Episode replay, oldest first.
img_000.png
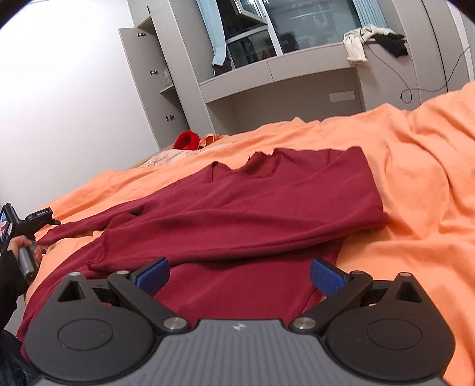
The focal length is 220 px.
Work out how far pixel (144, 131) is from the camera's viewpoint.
Maybe 1.856m.

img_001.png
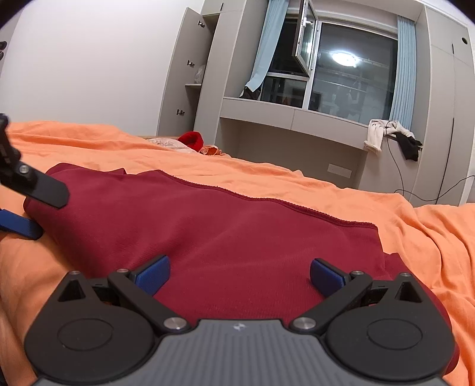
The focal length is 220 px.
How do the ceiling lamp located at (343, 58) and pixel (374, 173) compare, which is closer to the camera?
Pixel (374, 173) is closest.

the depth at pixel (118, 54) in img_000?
Estimated at 1.482m.

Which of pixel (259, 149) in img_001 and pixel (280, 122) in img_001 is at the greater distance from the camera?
Pixel (259, 149) in img_001, by depth.

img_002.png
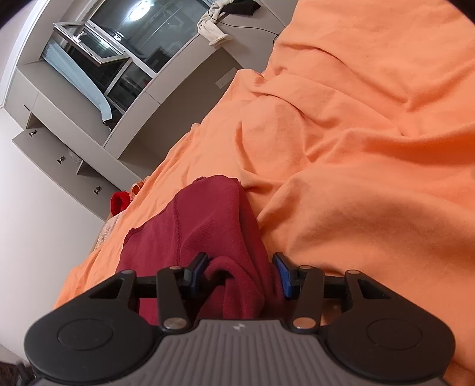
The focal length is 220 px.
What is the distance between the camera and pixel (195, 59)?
I'd estimate 1.284m.

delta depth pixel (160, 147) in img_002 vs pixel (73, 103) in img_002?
It's 0.700m farther away.

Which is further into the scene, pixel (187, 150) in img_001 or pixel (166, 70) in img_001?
Pixel (166, 70) in img_001 is the farther one.

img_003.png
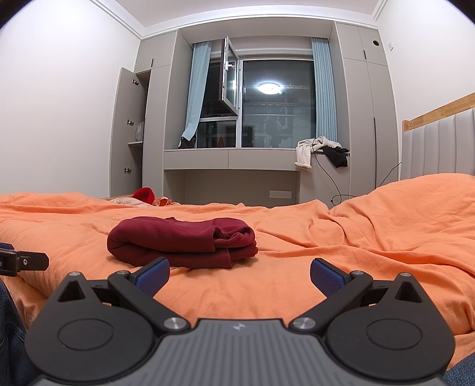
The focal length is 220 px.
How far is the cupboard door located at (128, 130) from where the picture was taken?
2.123m or so.

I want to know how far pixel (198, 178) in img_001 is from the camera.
0.472m, roughly.

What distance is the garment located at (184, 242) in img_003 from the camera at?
0.289m or so.

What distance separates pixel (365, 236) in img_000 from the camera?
Looks like 0.180m.

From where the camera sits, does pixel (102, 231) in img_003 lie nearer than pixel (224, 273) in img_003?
Nope

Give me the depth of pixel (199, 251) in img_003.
Depth: 0.294m.

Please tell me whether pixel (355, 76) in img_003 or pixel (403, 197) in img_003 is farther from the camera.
Probably pixel (355, 76) in img_003.

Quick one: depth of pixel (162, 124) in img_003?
Around 2.024m.

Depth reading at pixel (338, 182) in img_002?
That's 0.117m.

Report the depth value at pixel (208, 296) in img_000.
About 0.154m from the camera.

